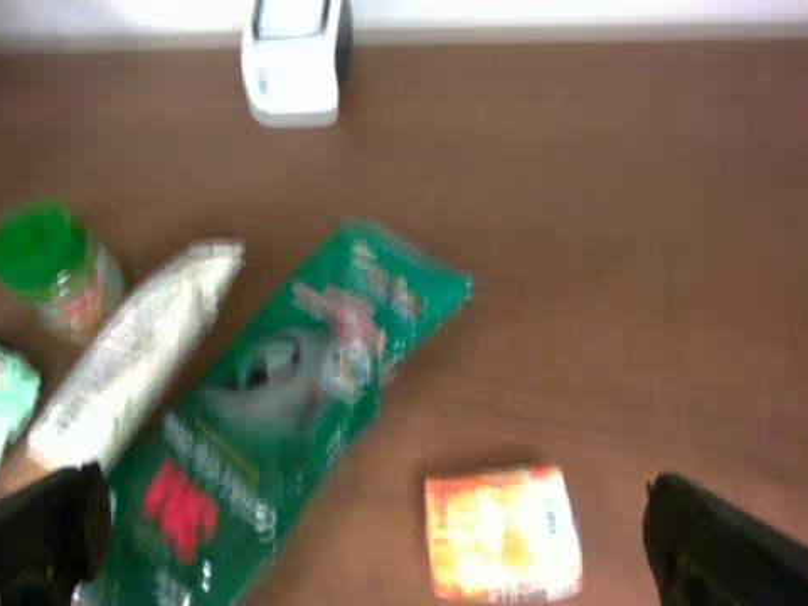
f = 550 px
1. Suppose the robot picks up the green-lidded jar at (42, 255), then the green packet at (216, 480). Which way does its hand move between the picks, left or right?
right
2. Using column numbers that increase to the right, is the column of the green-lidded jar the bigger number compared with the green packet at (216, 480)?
no
